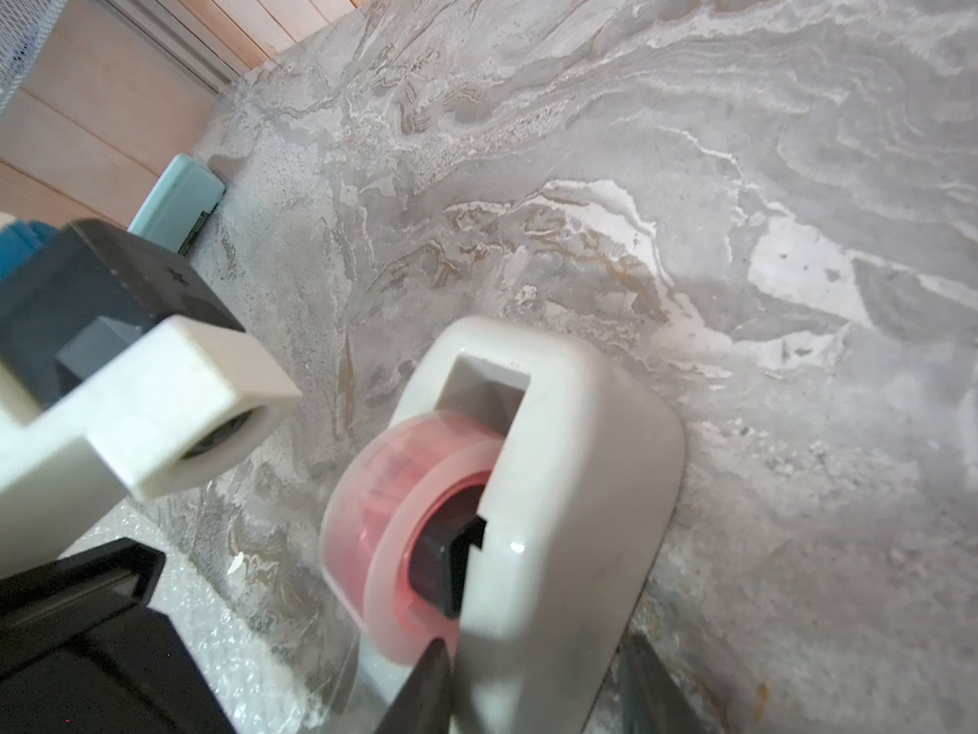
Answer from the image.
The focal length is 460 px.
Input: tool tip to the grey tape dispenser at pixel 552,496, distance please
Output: Looks like 3.8cm.
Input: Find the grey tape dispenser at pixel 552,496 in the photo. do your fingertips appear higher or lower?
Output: The fingertips are lower in the photo.
